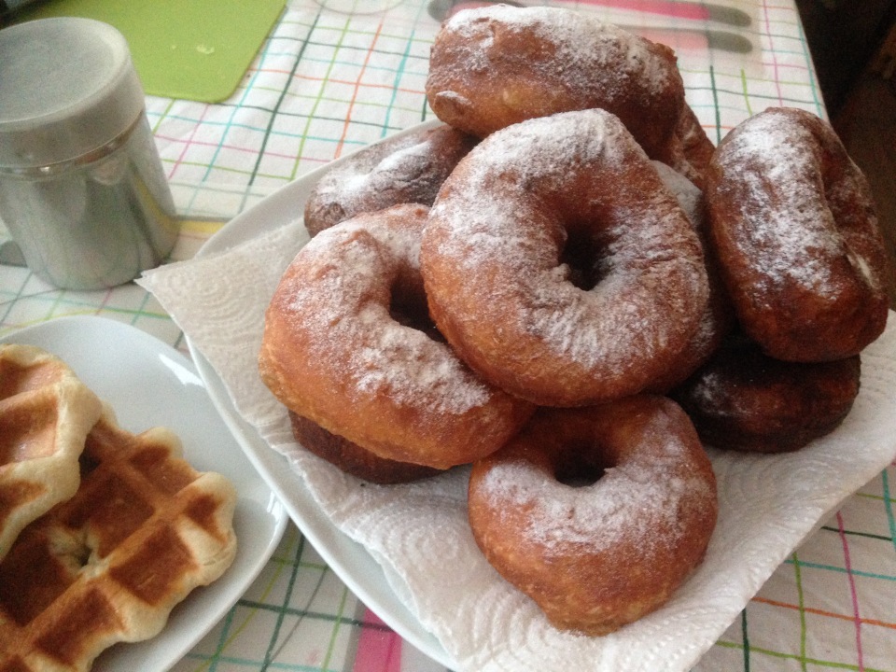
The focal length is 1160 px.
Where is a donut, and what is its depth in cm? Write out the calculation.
Position in the image: (563, 263)
Edges: (498, 132), (627, 392)
Apparent span = sqrt((627 - 498)^2 + (392 - 132)^2) = 290 px
Physical span: about 9.0 cm
Distance = focal length * physical span / apparent span = 1160 * 9.0 / 290 = 36.0 cm
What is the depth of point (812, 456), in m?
0.391
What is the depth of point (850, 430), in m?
0.396
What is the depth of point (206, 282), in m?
0.440
